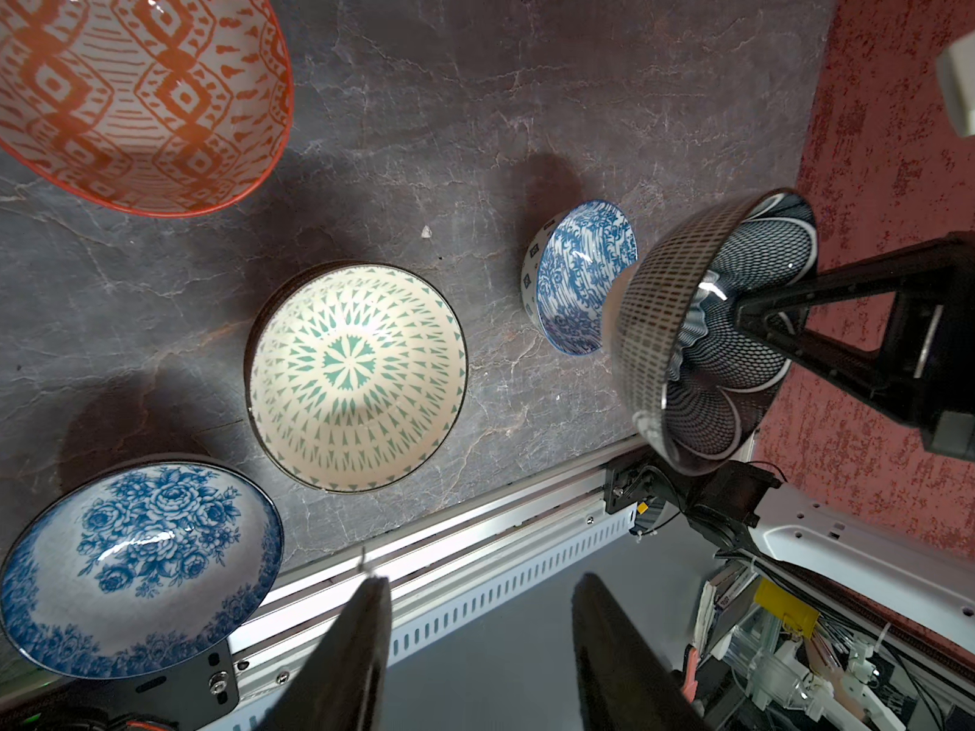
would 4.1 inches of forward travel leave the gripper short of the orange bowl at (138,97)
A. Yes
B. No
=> A
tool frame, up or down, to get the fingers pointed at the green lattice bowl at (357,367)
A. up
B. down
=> B
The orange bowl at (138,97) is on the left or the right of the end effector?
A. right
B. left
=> B
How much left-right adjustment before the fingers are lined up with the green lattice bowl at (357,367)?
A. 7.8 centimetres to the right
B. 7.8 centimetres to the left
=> B
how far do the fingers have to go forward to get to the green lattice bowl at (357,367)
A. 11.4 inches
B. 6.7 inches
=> B
